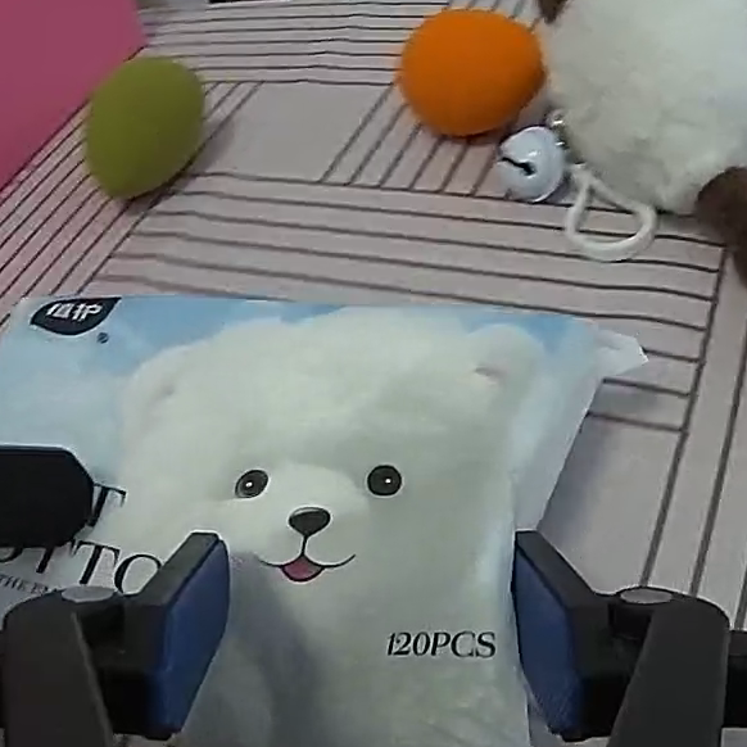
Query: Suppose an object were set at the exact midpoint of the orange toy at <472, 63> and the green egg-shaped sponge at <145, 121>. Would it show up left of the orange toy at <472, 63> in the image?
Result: yes
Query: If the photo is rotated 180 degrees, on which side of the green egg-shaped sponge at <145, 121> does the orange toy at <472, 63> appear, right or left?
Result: left
